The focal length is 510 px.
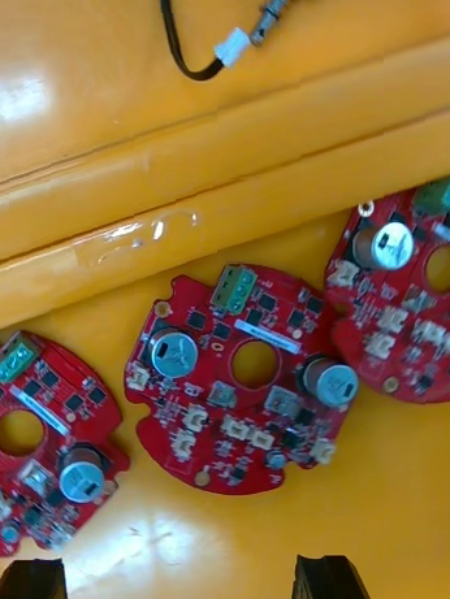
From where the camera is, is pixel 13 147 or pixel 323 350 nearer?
pixel 13 147

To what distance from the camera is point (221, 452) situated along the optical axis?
199mm

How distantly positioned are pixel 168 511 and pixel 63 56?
0.597ft

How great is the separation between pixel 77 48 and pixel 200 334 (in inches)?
4.23

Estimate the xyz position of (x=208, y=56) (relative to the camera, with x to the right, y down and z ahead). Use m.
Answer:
(-0.006, -0.083, 0.180)

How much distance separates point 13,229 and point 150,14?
9.8 centimetres

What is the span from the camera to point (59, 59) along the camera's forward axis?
0.171 metres

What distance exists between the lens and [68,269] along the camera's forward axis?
12.3cm

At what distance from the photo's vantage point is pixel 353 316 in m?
0.197

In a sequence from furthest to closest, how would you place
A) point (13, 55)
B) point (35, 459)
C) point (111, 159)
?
point (35, 459)
point (13, 55)
point (111, 159)

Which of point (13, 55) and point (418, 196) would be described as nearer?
point (13, 55)

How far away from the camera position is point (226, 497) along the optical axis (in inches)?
8.66

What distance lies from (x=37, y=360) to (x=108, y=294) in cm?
3.8

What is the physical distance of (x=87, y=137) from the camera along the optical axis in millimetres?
178

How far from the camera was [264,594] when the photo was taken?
0.237 m

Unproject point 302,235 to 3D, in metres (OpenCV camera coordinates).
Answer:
(0.029, -0.024, 0.199)

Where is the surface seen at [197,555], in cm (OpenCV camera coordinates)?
(-1.3, 11.7, 22.5)

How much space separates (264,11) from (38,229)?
0.111 metres

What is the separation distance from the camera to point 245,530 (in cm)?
22.6

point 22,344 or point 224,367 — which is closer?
point 22,344

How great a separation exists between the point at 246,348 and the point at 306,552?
0.359 feet

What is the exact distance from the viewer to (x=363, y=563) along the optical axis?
0.243 metres

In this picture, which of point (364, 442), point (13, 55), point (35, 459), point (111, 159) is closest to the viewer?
point (111, 159)
